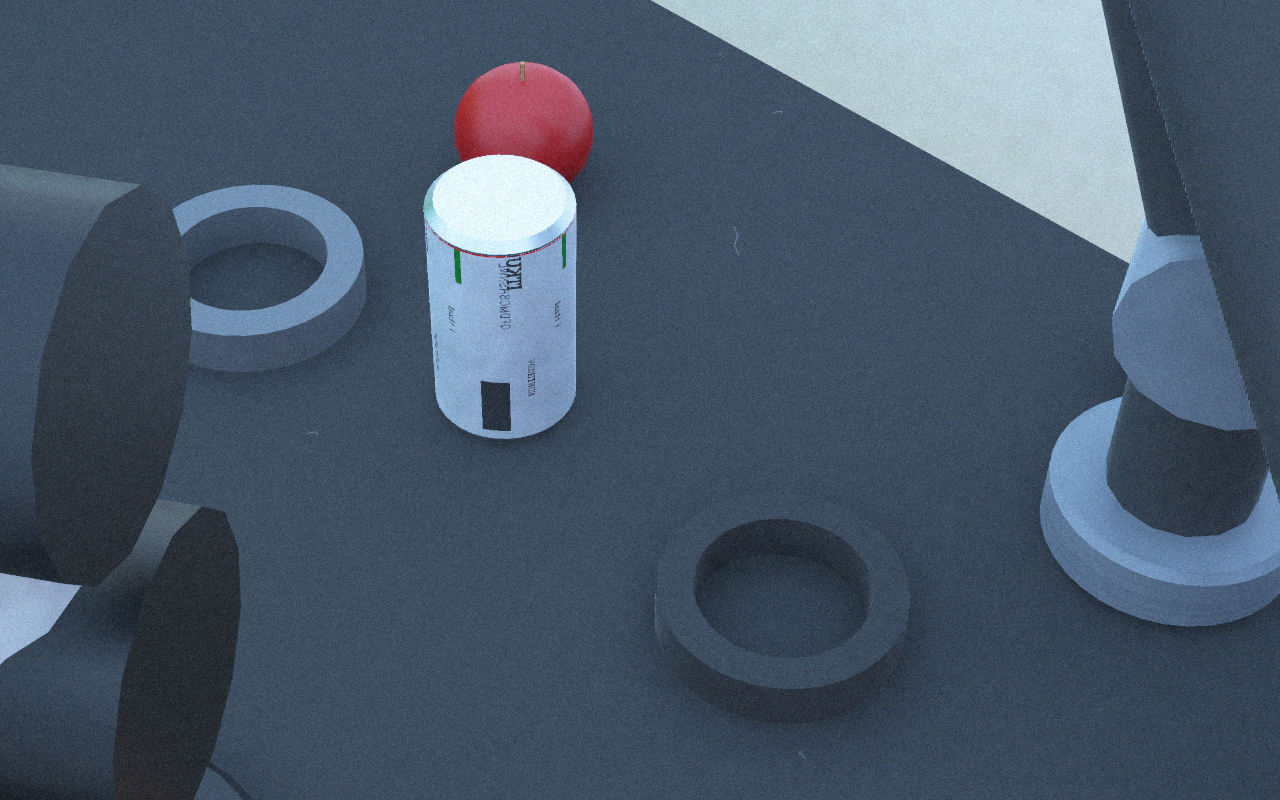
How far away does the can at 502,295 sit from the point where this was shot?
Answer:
about 91.1 centimeters
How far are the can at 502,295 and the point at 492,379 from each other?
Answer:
about 5.2 centimeters
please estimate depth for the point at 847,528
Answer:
about 91.6 centimeters
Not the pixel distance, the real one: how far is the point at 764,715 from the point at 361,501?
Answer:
about 21.2 centimeters
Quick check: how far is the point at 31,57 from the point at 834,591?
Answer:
about 56.6 centimeters
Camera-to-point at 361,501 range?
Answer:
about 95.3 centimeters
